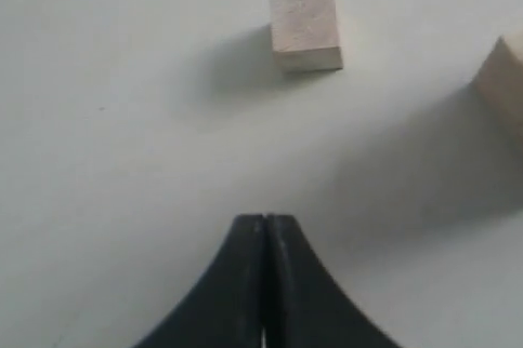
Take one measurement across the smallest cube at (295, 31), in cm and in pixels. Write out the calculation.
Physical size ≈ 3.6 cm
Edge pixels: (272, 34), (336, 27)
Size in the image = √((336 − 272)² + (34 − 27)²) = 64 px
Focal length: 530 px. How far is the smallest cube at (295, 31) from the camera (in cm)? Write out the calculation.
Distance from the camera = focal length × physical size ÷ size in the image = 530 × 3.6 ÷ 64 = 29.8 cm
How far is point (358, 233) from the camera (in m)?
0.305
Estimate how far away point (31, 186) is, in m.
0.348
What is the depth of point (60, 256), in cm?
33.4
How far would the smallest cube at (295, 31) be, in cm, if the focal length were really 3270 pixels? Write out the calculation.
Distance from the camera = focal length × physical size ÷ size in the image = 3270 × 3.6 ÷ 64 = 183.9 cm
